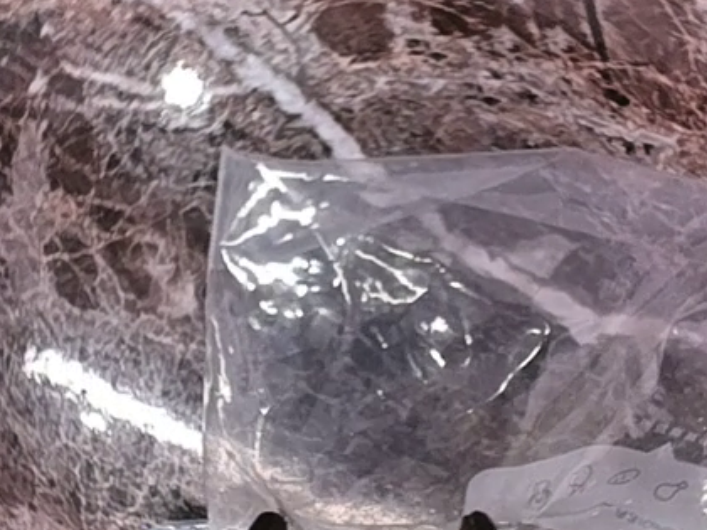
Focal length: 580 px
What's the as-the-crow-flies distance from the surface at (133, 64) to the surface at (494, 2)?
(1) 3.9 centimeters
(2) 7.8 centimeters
2
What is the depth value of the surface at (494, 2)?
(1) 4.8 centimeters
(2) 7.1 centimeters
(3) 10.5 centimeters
3
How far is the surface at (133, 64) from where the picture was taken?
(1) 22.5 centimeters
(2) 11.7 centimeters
2
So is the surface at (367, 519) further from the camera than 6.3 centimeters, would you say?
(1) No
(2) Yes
2
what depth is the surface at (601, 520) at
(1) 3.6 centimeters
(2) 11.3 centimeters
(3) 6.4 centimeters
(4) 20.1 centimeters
2
